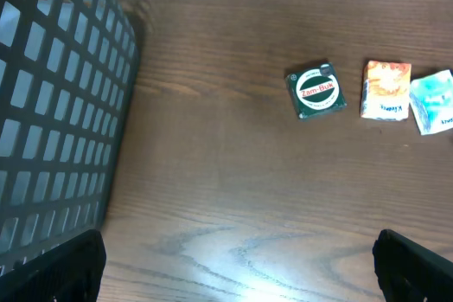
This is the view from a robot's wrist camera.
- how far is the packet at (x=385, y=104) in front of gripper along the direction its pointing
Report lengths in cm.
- ~28 cm.
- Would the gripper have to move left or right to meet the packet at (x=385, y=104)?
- Right.
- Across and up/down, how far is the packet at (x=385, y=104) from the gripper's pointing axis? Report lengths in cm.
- Right by 19 cm / down by 4 cm.
